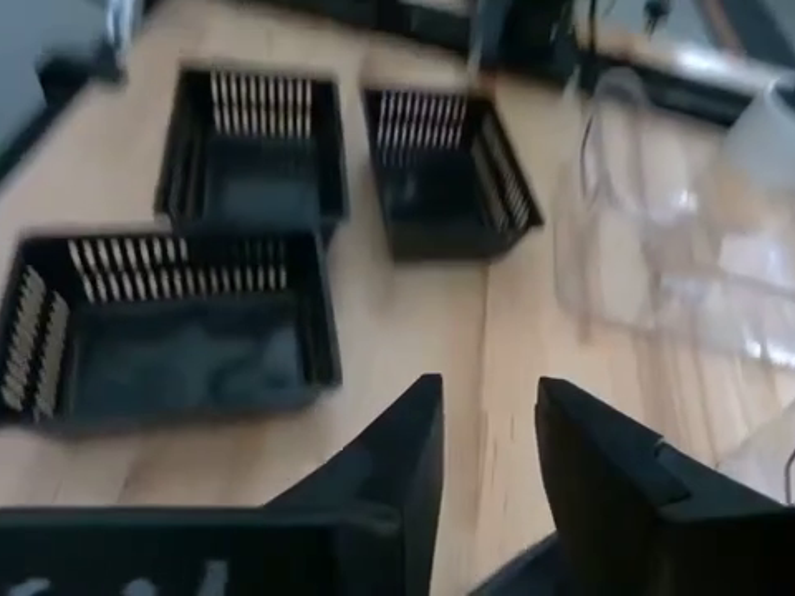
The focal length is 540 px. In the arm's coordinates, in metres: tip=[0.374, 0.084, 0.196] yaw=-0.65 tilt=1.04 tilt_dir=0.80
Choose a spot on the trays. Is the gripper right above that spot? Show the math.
Trays: at (164, 328)
Where the gripper would land: (379, 587)
Error right in the picture: about -0.140 m
Error up in the picture: about 0.130 m
Picture right, in the arm's axes = (cos(yaw), sin(yaw)) = (cos(-0.65), sin(-0.65)) = (0.796, -0.605)
Picture up, in the arm's axes = (-sin(yaw), cos(yaw)) = (0.605, 0.796)
Move = error right * picture right + error up * picture up = -0.140 * (0.796, -0.605) + 0.130 * (0.605, 0.796) = (-0.033, 0.188) m
New position = tip + move = (0.374, 0.084) + (-0.033, 0.188) = (0.341, 0.272) m
Distance to move = sqrt((-0.033)^2 + 0.188^2) = 0.191 m
Lined up (within 0.02 m)? 0.191 >= 0.02, so no
